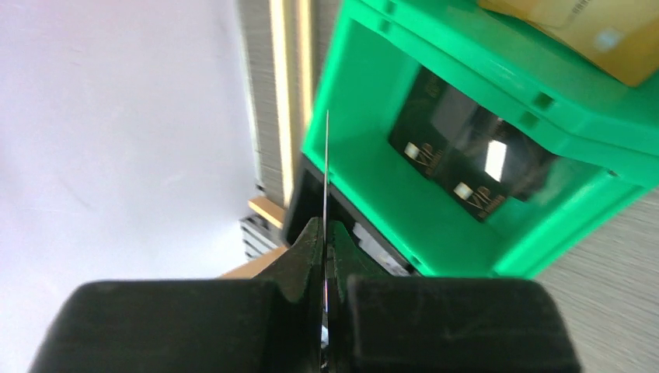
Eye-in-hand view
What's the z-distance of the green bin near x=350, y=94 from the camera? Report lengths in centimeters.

around 23.8 cm

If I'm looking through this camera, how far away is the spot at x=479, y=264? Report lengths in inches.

around 8.7 in

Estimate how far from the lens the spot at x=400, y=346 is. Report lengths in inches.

around 1.2 in

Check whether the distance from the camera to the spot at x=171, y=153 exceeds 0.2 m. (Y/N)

Y

